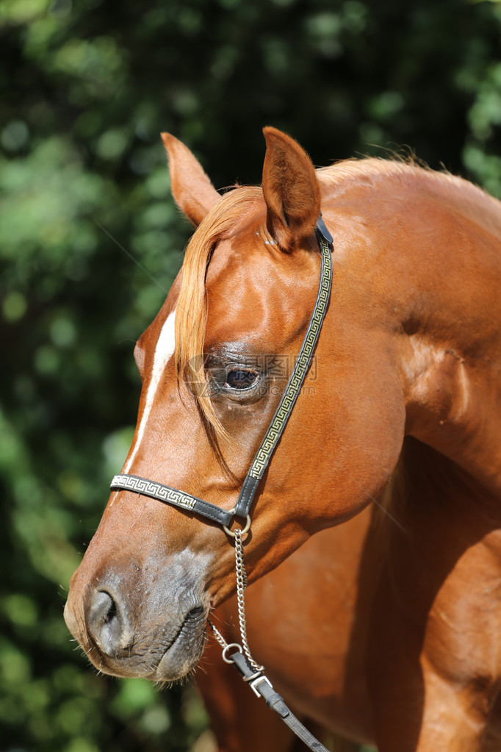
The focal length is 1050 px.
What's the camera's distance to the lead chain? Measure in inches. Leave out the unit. 47.0
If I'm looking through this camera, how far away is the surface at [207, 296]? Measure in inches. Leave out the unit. 45.7
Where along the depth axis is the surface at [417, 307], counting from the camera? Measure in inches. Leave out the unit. 47.8
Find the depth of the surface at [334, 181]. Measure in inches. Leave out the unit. 50.1
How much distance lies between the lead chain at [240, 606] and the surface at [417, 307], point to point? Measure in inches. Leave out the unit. 15.7
